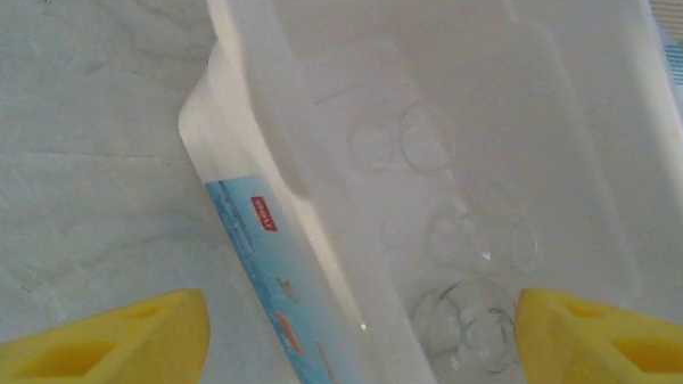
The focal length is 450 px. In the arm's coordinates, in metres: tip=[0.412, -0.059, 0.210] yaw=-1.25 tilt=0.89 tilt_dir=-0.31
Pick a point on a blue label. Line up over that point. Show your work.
Blue label: pixel (277, 264)
Where the gripper would land: (153, 272)
Offset right in the image ≈ 0.033 m
Offset up in the image ≈ 0.006 m
Image right, in the arm's axes = (cos(yaw), sin(yaw)) = (cos(-1.25), sin(-1.25)) = (0.315, -0.949)
Image up, in the arm's axes = (-sin(yaw), cos(yaw)) = (0.949, 0.315)
Move = offset right * image right + offset up * image up = 0.033 * (0.315, -0.949) + 0.006 * (0.949, 0.315) = (0.016, -0.029) m
Target = tip + move = (0.412, -0.059) + (0.016, -0.029) = (0.428, -0.088) m
Length of the move = sqrt(0.016^2 + (-0.029)^2) = 0.033 m
Lined up before the move (within 0.02 m)? 0.033 >= 0.02, so no
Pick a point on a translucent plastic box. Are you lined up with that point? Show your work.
Translucent plastic box: pixel (430, 105)
Where the gripper would land: (153, 272)
Offset right in the image ≈ 0.192 m
Offset up in the image ≈ 0.124 m
Image right, in the arm's axes = (cos(yaw), sin(yaw)) = (cos(-1.25), sin(-1.25)) = (0.315, -0.949)
Image up, in the arm's axes = (-sin(yaw), cos(yaw)) = (0.949, 0.315)
Move = offset right * image right + offset up * image up = 0.192 * (0.315, -0.949) + 0.124 * (0.949, 0.315) = (0.178, -0.143) m
Target = tip + move = (0.412, -0.059) + (0.178, -0.143) = (0.590, -0.202) m
Length of the move = sqrt(0.178^2 + (-0.143)^2) = 0.228 m
Lined up (within 0.02 m)? 0.228 >= 0.02, so no
